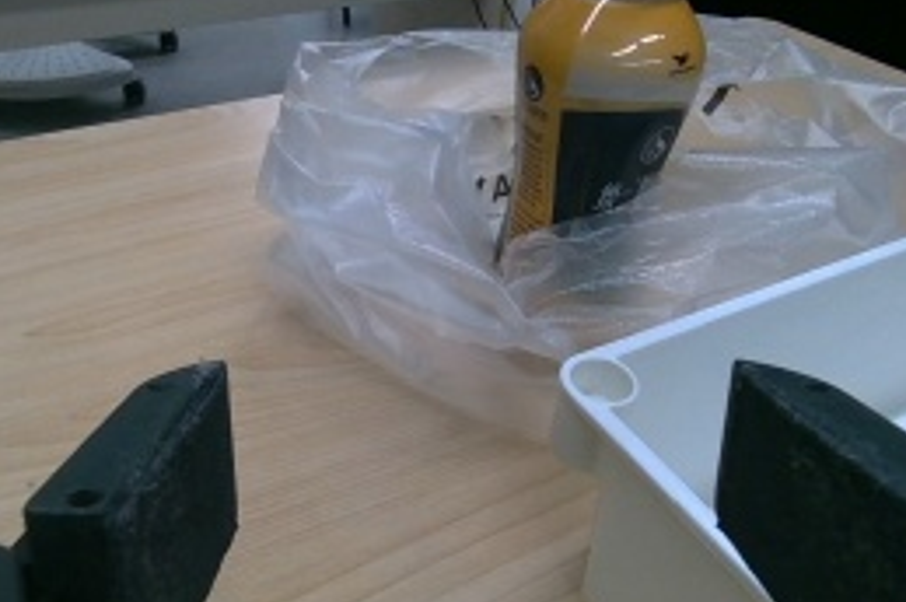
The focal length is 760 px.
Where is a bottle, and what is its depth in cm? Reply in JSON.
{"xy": [613, 50], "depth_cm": 22.0}
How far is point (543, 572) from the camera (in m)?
0.238
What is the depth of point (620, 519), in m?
0.187
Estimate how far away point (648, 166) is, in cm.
24.6
